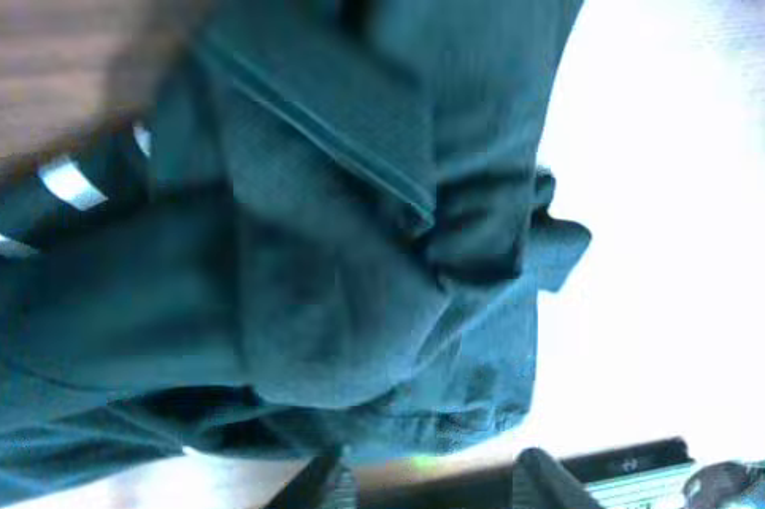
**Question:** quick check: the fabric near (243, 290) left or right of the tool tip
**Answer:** left

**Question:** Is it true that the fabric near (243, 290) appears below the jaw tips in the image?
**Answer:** no

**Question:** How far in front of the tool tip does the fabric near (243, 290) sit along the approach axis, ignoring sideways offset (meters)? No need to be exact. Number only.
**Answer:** 0.07

